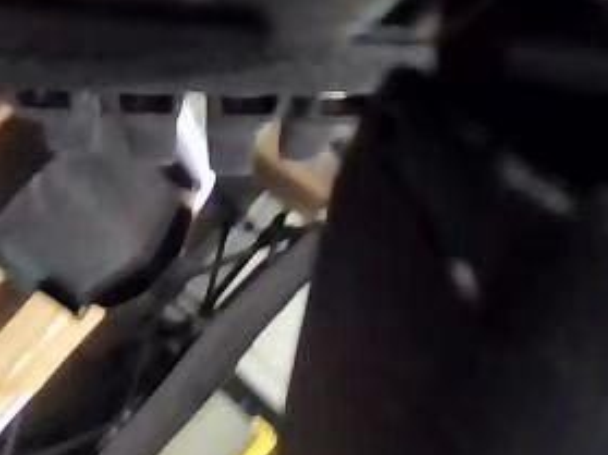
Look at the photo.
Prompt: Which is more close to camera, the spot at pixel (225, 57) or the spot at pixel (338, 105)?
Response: the spot at pixel (225, 57)

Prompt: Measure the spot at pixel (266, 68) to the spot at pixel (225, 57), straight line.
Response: 1.1 cm

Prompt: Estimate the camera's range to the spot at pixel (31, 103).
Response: 9.7 cm

